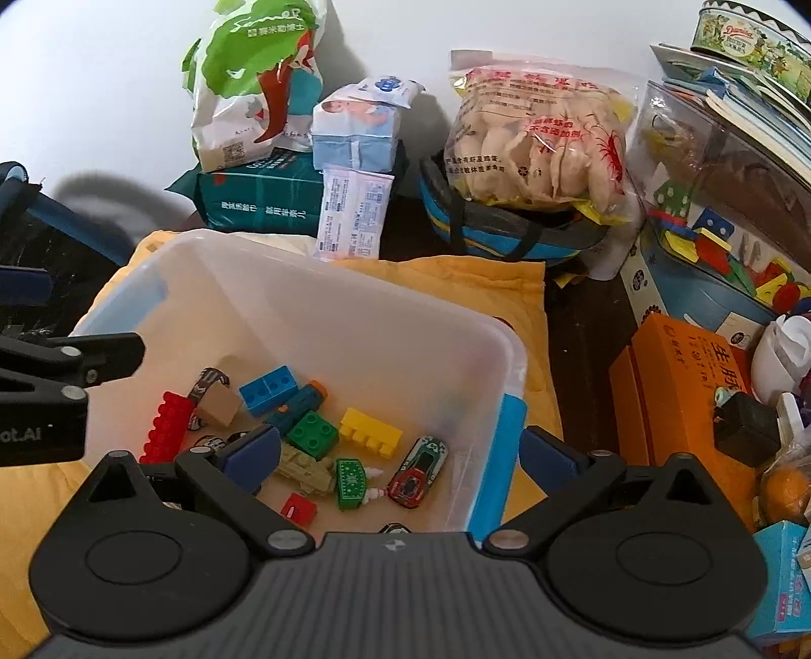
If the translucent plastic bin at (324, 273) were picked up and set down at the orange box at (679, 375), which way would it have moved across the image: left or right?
Right
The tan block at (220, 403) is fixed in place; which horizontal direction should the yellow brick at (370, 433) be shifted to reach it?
Left
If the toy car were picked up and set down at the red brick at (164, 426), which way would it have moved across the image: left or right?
Left
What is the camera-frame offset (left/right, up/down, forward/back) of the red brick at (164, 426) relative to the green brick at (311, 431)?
Left: 12.2 cm / up: 0.1 cm / back: 2.6 cm
